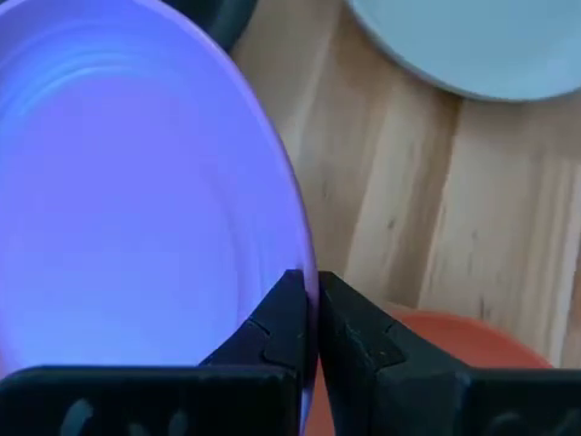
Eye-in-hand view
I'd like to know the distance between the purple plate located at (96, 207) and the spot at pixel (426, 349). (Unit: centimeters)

About 13.0 centimeters.

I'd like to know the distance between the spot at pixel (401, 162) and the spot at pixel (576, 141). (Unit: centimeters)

About 11.6 centimeters.

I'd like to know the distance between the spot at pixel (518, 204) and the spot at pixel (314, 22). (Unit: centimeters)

About 16.2 centimeters.

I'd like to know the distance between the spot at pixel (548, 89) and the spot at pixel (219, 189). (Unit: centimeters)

About 20.7 centimeters.

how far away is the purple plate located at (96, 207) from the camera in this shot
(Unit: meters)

The depth is 0.148 meters.

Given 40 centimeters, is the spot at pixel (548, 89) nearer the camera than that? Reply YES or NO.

YES

